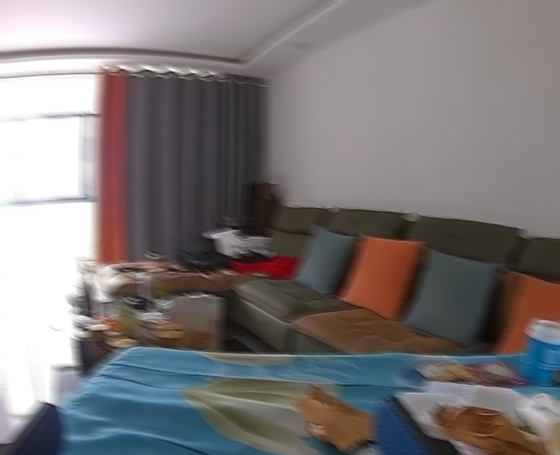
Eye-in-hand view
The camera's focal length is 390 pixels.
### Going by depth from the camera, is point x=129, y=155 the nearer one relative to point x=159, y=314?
no

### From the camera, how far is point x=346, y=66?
It's 2.65 meters away.

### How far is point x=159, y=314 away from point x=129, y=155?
approx 2.43 meters

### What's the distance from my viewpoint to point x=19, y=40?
Its depth is about 2.19 meters.

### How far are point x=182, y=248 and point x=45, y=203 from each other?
Around 1.38 meters, point to point.

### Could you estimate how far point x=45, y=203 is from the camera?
Roughly 3.08 meters from the viewpoint.

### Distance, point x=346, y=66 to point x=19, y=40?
Around 2.45 meters, point to point.

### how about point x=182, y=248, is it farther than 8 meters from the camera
no

